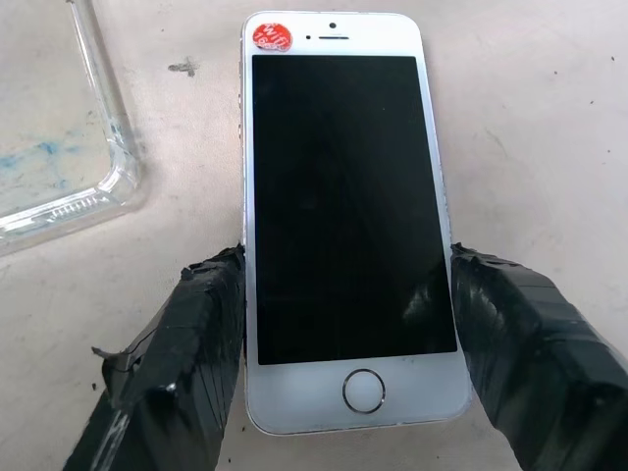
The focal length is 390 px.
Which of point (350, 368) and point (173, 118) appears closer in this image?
point (350, 368)

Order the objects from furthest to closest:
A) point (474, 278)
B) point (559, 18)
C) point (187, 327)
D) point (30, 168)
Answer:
point (559, 18) → point (30, 168) → point (474, 278) → point (187, 327)

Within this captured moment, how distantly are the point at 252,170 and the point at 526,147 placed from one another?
0.287 feet

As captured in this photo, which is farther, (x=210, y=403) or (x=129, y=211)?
(x=129, y=211)

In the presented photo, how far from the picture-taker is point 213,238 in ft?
0.360

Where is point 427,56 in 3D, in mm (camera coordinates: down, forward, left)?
(-61, 130, -40)

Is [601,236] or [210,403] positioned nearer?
[210,403]

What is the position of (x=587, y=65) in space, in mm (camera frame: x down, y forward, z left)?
(-59, 132, -96)

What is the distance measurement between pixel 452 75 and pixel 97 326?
132 mm

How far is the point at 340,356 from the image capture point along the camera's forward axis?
0.095 metres

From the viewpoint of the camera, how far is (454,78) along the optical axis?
12.9cm

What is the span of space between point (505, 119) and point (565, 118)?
2.1cm

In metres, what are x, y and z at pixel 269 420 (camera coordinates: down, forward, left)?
(0.043, 0.090, 0.009)

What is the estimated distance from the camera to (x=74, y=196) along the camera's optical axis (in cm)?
10.7

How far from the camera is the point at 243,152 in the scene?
0.349 ft

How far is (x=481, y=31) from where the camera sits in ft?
0.435

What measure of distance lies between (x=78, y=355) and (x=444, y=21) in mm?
153

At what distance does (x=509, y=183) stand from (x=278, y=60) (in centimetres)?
8.0

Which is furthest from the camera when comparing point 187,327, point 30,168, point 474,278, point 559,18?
point 559,18

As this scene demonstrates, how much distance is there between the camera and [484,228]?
11.6cm

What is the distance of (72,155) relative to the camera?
0.360 ft

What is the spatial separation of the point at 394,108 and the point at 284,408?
8.8cm

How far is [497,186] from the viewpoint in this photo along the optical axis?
0.119m
